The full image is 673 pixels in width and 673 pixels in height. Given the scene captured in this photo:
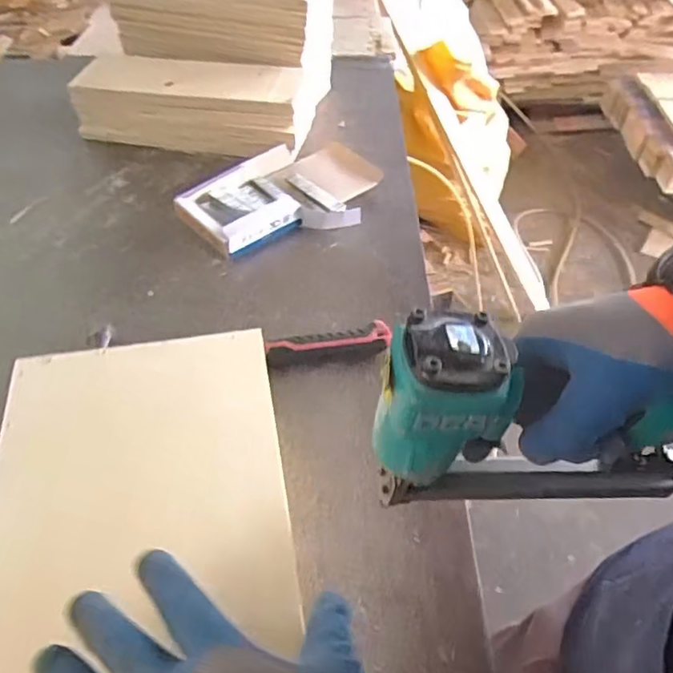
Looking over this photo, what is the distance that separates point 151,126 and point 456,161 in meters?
0.94

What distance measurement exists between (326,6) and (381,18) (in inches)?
16.65

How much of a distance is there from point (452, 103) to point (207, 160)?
0.89m

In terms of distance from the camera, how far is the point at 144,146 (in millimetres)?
961

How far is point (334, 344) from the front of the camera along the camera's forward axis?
0.65m

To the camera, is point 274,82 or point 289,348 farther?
point 274,82

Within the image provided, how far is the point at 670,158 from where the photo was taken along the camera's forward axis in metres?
1.97

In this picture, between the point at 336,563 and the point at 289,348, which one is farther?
the point at 289,348

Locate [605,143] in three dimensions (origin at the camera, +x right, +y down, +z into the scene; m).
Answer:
(1.060, -0.760, 2.358)

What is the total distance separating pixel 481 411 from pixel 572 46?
2437 millimetres

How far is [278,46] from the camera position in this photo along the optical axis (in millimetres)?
964

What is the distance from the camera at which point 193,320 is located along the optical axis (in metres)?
0.70

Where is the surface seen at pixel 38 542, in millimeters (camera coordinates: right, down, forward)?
(-205, 142, 411)

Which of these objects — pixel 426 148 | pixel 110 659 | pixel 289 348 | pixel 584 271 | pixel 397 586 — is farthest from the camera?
pixel 584 271

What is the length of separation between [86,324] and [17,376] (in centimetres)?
20.6

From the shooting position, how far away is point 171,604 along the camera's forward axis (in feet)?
1.02

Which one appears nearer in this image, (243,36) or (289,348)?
(289,348)

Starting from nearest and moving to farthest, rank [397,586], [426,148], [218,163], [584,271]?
[397,586] < [218,163] < [426,148] < [584,271]

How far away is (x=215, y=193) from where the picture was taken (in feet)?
2.78

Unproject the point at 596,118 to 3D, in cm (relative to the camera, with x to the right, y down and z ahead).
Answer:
(104.9, -88.1, 241.3)

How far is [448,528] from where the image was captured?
536 mm

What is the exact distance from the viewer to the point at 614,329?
326 mm
